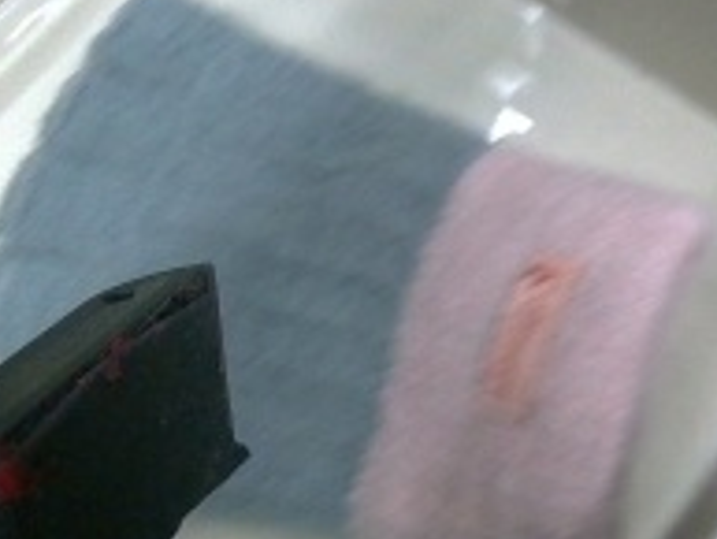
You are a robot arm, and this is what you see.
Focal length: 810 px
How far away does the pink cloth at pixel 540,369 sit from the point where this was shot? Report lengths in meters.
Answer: 0.175 meters.
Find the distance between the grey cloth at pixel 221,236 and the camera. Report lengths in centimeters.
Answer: 19.1 centimeters.
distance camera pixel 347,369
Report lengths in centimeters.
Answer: 18.3 centimeters.
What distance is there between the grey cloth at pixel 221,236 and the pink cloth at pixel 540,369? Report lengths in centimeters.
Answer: 7.8 centimeters.
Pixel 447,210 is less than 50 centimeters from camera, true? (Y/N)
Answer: Y.
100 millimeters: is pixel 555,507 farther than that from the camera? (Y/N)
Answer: Y.
